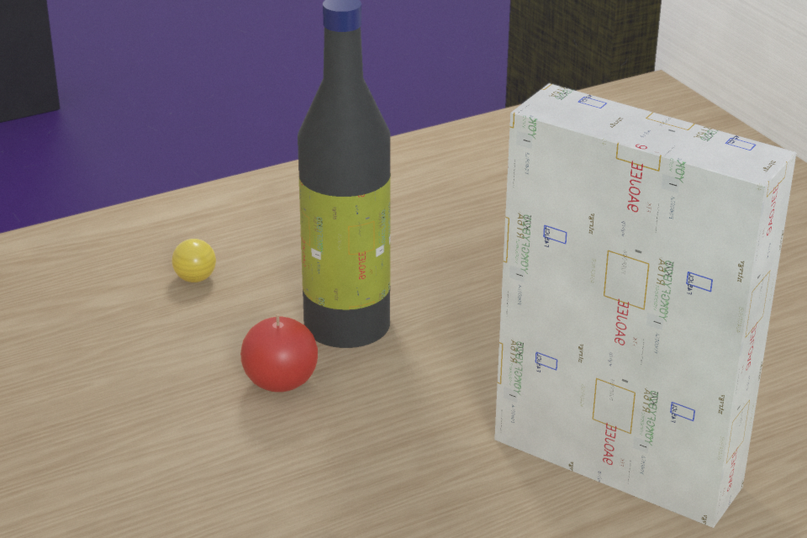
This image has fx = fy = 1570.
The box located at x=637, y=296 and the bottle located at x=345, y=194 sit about 0.28 metres from each other.
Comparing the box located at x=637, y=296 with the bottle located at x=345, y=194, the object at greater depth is the bottle.
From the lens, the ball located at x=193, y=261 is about 1.41 metres away.
